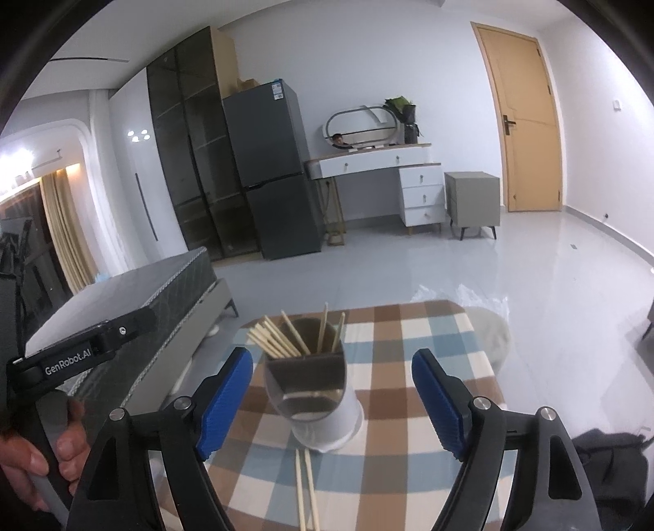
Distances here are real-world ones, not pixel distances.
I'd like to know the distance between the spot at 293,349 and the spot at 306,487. ~0.7ft
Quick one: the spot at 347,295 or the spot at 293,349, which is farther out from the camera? The spot at 347,295
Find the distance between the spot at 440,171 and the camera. ~5.4ft
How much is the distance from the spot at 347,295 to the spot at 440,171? ~3.9ft
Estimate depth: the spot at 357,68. ~5.3ft
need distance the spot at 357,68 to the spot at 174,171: ~6.1ft
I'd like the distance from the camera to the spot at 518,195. ~6.5ft
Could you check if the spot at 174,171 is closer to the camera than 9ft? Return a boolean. True
